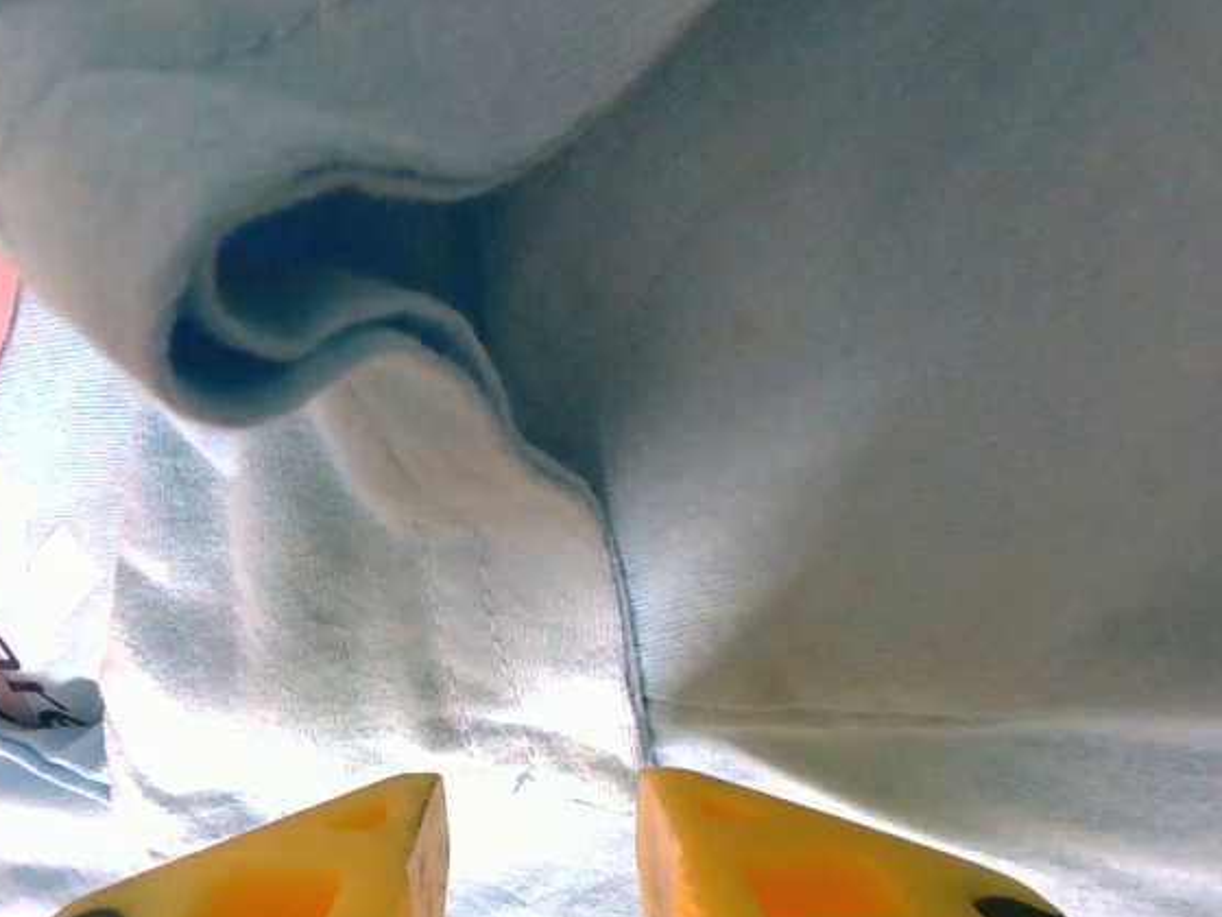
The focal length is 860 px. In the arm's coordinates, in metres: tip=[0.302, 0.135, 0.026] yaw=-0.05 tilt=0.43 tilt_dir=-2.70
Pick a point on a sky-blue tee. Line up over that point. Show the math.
Sky-blue tee: pixel (854, 398)
Spot straight below the gripper: (570, 744)
Error right in the picture: about 0.022 m
Error up in the picture: about 0.049 m
Picture right, in the arm's axes = (cos(yaw), sin(yaw)) = (cos(-0.05), sin(-0.05)) = (0.999, -0.050)
Picture up, in the arm's axes = (-sin(yaw), cos(yaw)) = (0.050, 0.999)
Move = error right * picture right + error up * picture up = 0.022 * (0.999, -0.050) + 0.049 * (0.050, 0.999) = (0.024, 0.048) m
Goal = tip + move = (0.302, 0.135) + (0.024, 0.048) = (0.326, 0.183) m
Distance to move = sqrt(0.024^2 + 0.048^2) = 0.054 m
Lined up before the move (within 0.02 m)? 0.054 >= 0.02, so no
